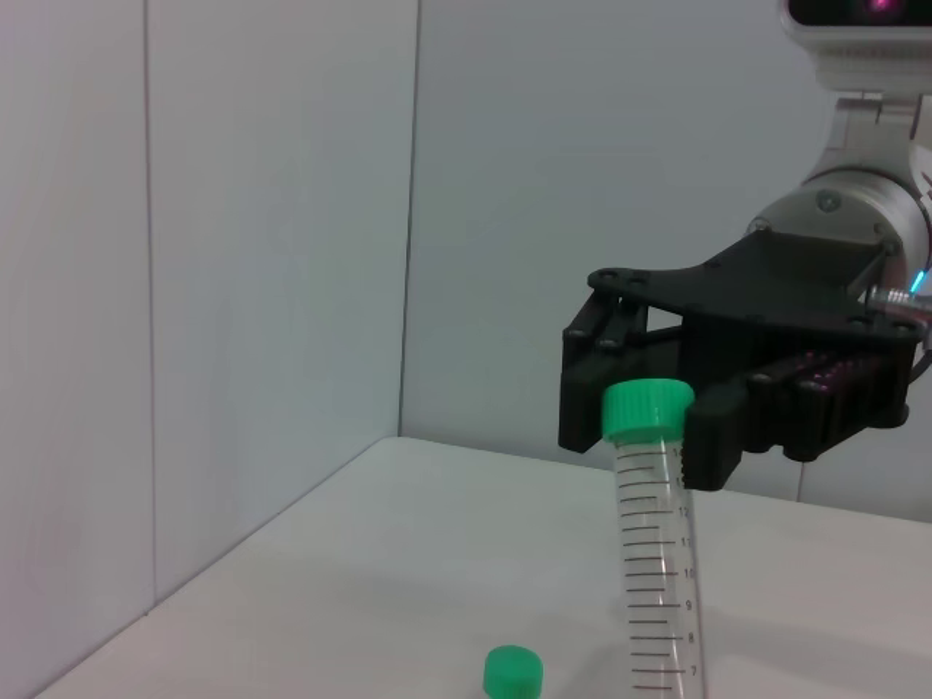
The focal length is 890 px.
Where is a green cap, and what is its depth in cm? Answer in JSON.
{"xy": [513, 666], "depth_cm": 30.1}
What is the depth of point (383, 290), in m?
0.805
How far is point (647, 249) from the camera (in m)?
0.786
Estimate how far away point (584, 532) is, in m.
0.699
